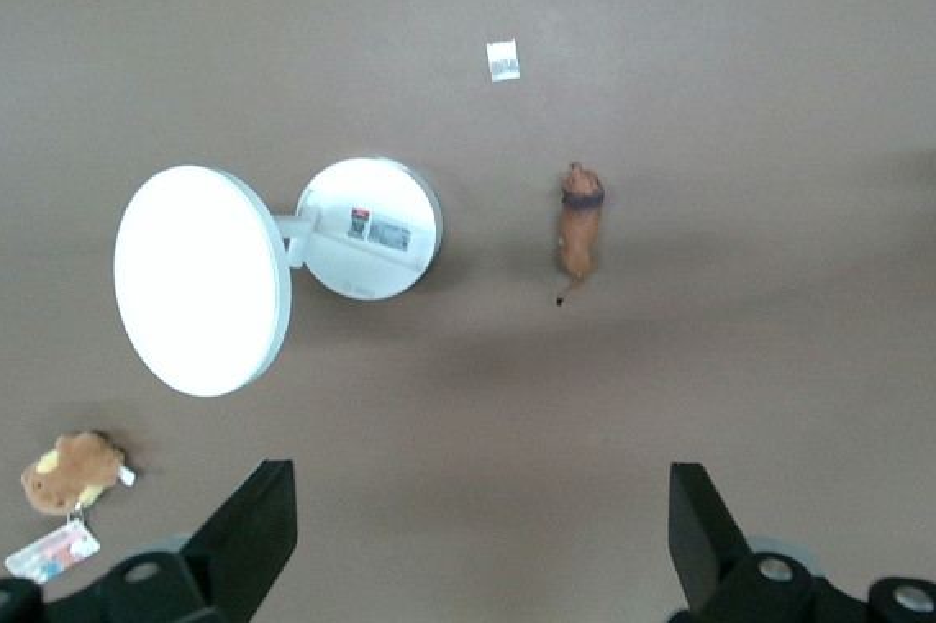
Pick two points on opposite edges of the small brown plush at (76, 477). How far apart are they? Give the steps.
True span ≈ 6.3 cm
Edges: (57, 440), (89, 503)
Span in the image = √((89 - 57)² + (503 - 440)²) = 71 px
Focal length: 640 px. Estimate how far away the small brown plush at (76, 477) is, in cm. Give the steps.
Depth = focal length × true span / span in the image = 640 × 6.3 / 71 = 56.8 cm
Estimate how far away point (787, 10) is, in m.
0.522
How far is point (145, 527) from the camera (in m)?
0.604
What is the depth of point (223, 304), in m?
0.309
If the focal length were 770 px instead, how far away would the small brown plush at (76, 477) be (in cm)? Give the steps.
Depth = focal length × true span / span in the image = 770 × 6.3 / 71 = 68.3 cm
